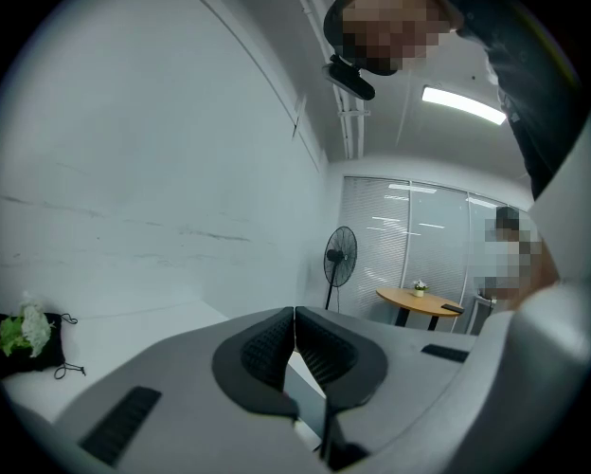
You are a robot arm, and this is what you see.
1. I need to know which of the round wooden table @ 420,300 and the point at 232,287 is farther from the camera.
The round wooden table @ 420,300 is more distant.
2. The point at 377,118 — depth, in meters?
Depth: 2.09 meters.
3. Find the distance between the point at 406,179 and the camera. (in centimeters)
It's 194 centimeters away.
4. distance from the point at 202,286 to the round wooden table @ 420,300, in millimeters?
Looks like 1926 millimeters.
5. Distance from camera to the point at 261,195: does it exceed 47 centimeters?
Yes
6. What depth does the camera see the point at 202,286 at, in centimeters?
56 centimeters.
